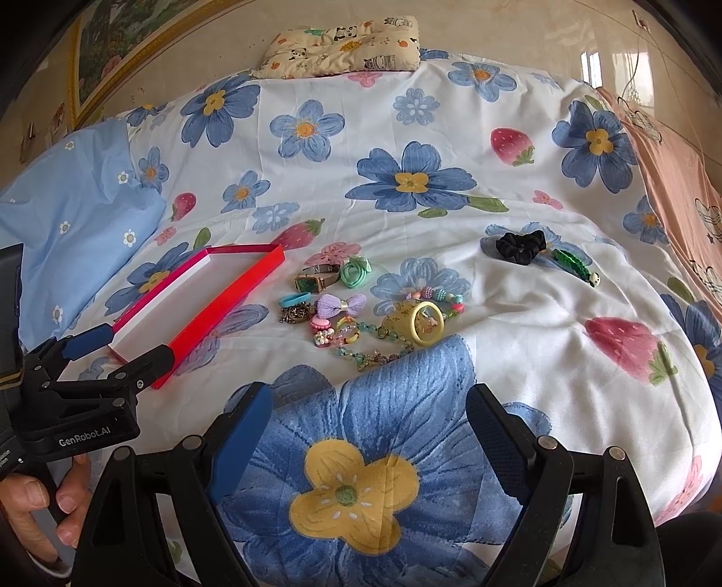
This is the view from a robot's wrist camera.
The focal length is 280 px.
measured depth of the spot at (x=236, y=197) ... 63.5 cm.
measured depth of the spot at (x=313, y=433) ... 16.8 cm.
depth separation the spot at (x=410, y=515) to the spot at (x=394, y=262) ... 22.7 cm.
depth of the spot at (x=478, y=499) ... 12.8 cm.
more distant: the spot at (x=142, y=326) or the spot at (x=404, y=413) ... The spot at (x=142, y=326).
